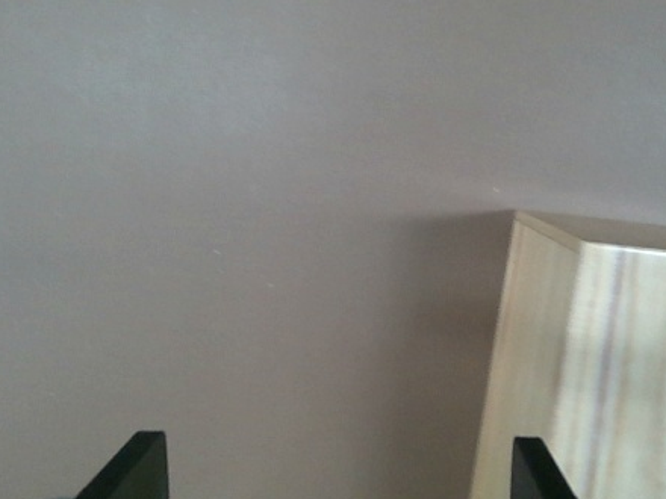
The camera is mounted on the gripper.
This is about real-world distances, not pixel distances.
### Judging from the image, how far is pixel column 126, row 298 from pixel column 336, row 448? No need to be exact. Use a full sentence.
Pixel column 126, row 298 and pixel column 336, row 448 sit about 11 in from each other.

### Which of these is closer to the viewer: pixel column 306, row 177 or pixel column 568, row 446? Use a full sentence.
Of pixel column 568, row 446 and pixel column 306, row 177, the one nearer the lens is pixel column 568, row 446.

### When you look at this photo, can you tell me which of the two, pixel column 336, row 448 or pixel column 580, row 221, is positioned farther away from the camera that took it? Use a full sentence.
In this photo, of pixel column 336, row 448 and pixel column 580, row 221, the more distant one is pixel column 336, row 448.

### quick q: pixel column 522, row 380 under 10 in from the cam? Yes or no?
No

